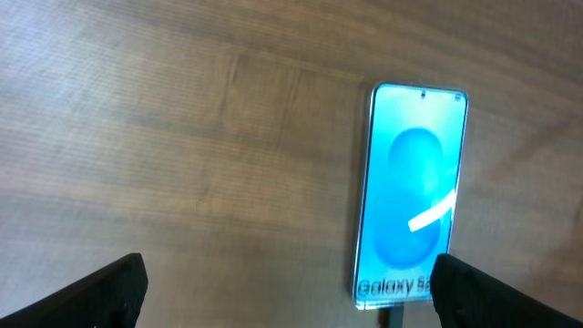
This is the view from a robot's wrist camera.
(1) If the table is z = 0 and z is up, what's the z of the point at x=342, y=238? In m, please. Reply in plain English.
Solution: Its height is 0.000 m.
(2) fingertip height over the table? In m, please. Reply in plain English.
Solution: The drop is 0.086 m.
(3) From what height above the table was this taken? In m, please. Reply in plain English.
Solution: The camera is at 0.175 m.
